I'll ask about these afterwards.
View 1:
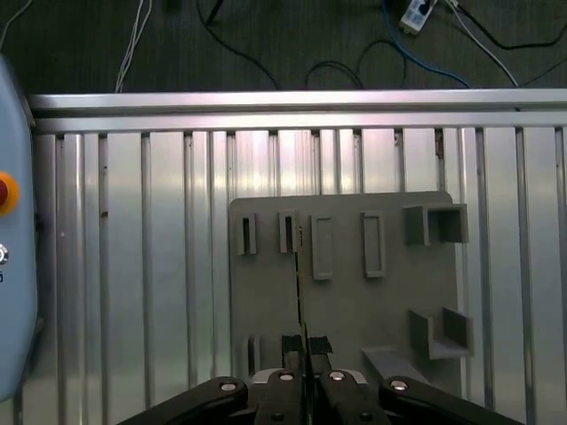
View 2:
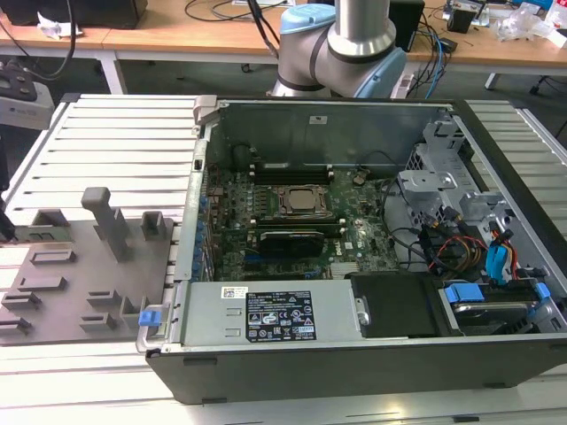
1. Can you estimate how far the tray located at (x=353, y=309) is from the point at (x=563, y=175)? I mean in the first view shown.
0.246 m
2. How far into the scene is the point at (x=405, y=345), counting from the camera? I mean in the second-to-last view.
0.321 m
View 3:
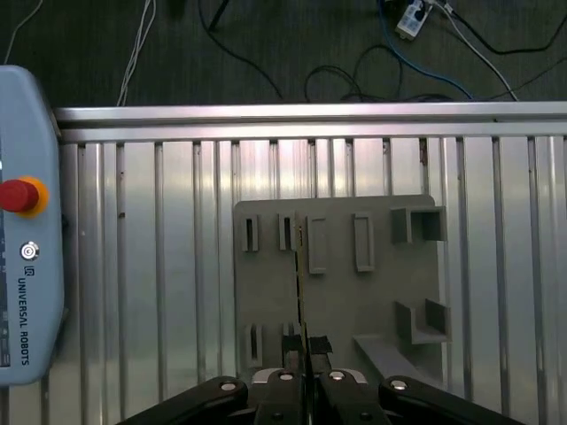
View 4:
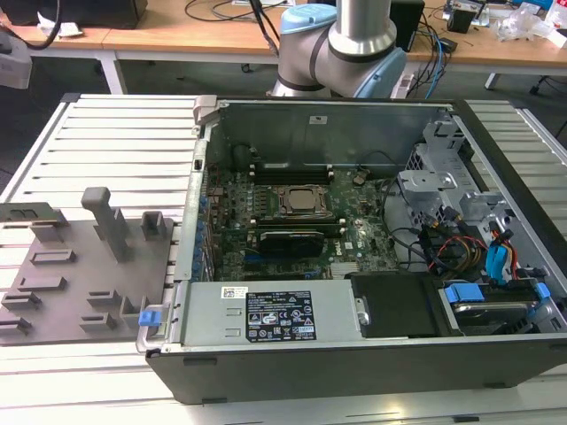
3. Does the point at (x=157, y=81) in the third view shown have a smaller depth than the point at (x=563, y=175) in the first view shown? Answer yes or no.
no
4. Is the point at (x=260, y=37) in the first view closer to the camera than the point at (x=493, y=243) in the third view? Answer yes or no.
no
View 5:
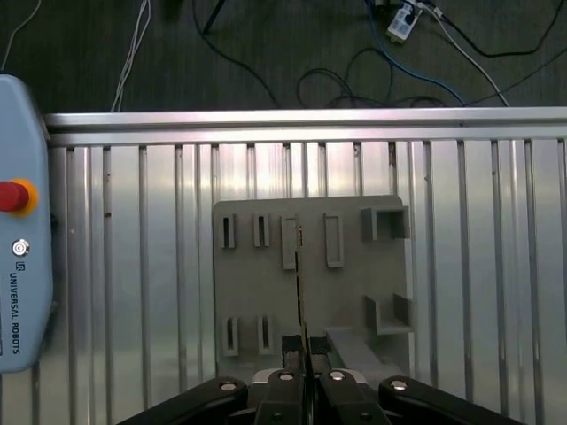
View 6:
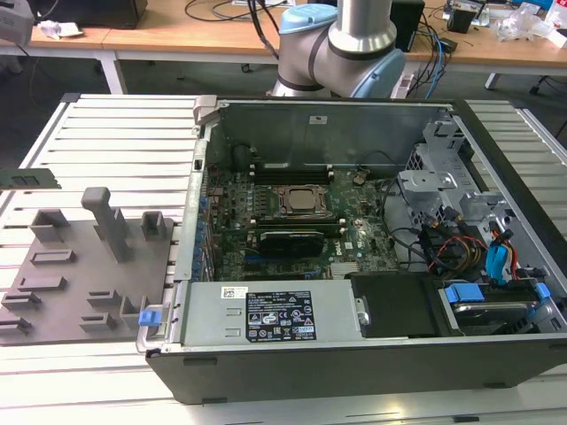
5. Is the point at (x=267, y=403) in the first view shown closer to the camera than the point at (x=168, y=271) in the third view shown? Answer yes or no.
yes
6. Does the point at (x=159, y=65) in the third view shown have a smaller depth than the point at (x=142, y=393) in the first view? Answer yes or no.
no
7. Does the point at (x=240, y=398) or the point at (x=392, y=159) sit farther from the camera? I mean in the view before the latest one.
the point at (x=392, y=159)
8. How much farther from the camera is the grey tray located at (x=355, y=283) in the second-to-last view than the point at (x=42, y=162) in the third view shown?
0.065 m
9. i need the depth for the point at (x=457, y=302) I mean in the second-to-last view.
0.391 m
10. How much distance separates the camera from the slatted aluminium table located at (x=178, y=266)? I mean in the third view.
0.360 m
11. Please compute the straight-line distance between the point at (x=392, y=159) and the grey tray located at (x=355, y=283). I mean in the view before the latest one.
0.147 m
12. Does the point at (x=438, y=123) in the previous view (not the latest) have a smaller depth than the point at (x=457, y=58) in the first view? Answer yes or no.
yes
